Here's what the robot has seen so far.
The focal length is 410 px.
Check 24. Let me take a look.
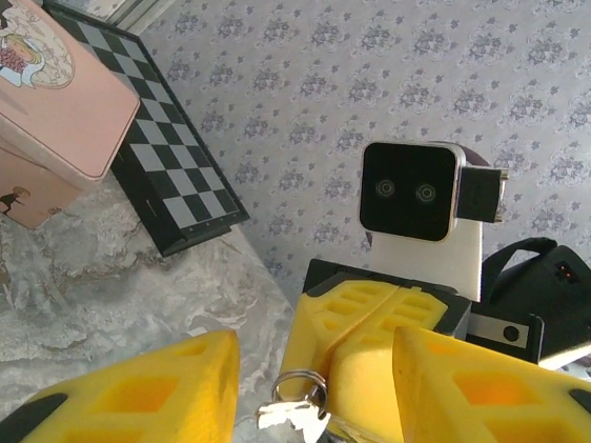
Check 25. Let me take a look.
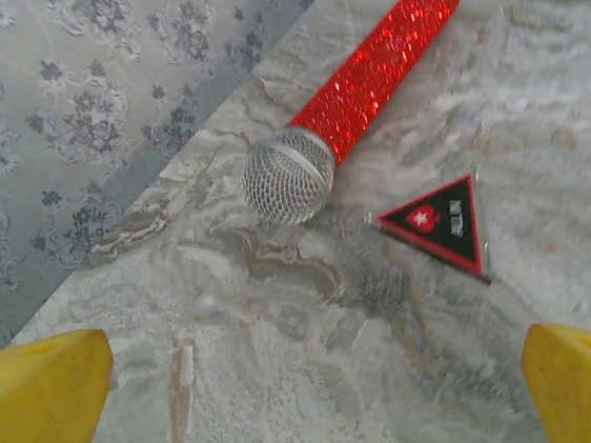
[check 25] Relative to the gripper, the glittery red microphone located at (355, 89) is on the right.
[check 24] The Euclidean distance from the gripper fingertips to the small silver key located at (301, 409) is 2.0 cm.
